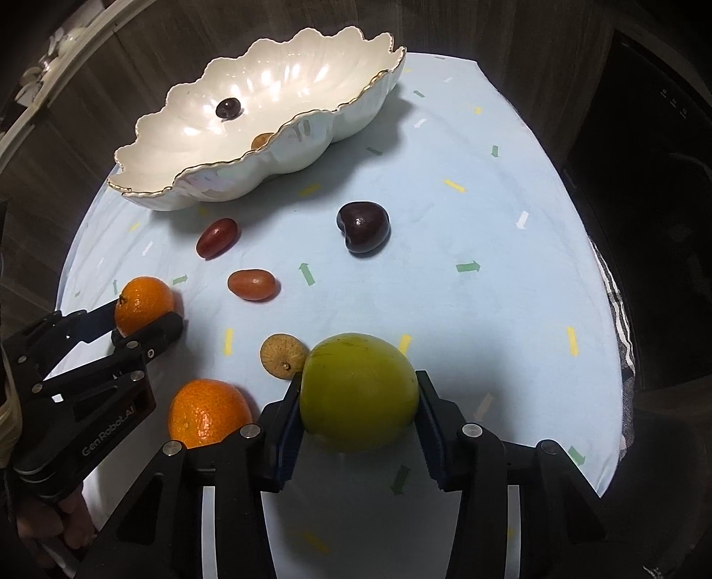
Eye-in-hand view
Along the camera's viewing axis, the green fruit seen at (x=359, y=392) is eight centimetres out.
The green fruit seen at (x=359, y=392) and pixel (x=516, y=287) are ten centimetres apart.
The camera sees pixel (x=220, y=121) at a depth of twenty-four centimetres.
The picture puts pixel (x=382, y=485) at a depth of eleven centimetres.
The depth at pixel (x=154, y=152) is twenty centimetres.
